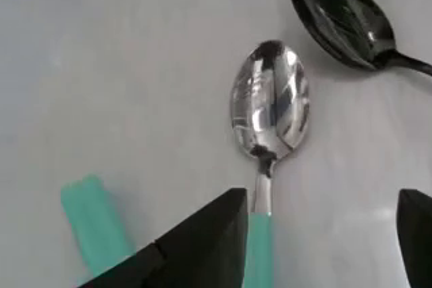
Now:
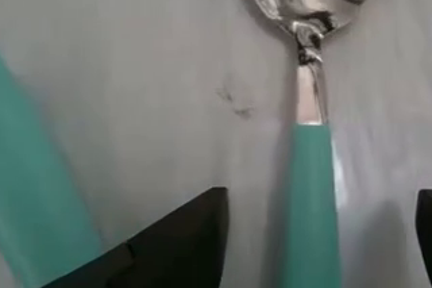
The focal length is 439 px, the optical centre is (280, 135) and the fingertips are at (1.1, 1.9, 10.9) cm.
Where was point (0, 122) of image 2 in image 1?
[97, 217]
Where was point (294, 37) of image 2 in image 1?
[259, 161]
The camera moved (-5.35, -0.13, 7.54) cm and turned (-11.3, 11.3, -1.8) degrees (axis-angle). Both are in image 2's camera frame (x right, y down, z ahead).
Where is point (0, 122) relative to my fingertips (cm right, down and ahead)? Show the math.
Match in image 1: (97, 217)
Lens distortion: small
Corrected for the turn = (97, 217) rotated by (11.3, -11.3, 1.8) degrees = (-13, 126)
Shift in x = -13 - 0 = -13 px
Pixels from centre = -13 - 280 = -293 px
Depth = (focal length · move right - pixels from centre · move ahead) / shift = (439 · (-5.35) - (-293) · 7.54) / (-13) = (-2348.65 - (-2209.22)) / (-13) = -139.43 / (-13) = 10.7 cm
Right of the camera = (x - centre x) · depth / focal length = (0 - 280) · 10.7 / 439 = -6.8 cm
Down from the camera = (y - centre y) · depth / focal length = (122 - 135) · 10.7 / 439 = -0.3 cm
From the fingertips = (right, down, depth) - fingertips = (-6.8, -0.3, 10.7) - (1.1, 1.9, 10.9) = (-7.9, -2.2, -0.2) cm
Is that point where the fingertips would close? no
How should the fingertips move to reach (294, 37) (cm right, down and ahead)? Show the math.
Match in image 1: (259, 161)
Lens distortion: small
Corrected for the turn = (259, 161) rotated by (11.3, -11.3, 1.8) degrees = (170, 71)
Shift in x = 170 - 294 = -124 px
Pixels from centre = 170 - 280 = -110 px
Depth = (focal length · move right - pixels from centre · move ahead) / shift = (439 · (-5.35) - (-110) · 7.54) / (-124) = (-2348.65 - (-829.4)) / (-124) = -1519.25 / (-124) = 12.3 cm
Right of the camera = (x - centre x) · depth / focal length = (294 - 280) · 12.3 / 439 = 0.4 cm
Down from the camera = (y - centre y) · depth / focal length = (37 - 135) · 12.3 / 439 = -2.7 cm
From the fingertips = (right, down, depth) - fingertips = (0.4, -2.7, 12.3) - (1.1, 1.9, 10.9) = (-0.7, -4.6, 1.4) cm
Is that point where the fingertips would close? no
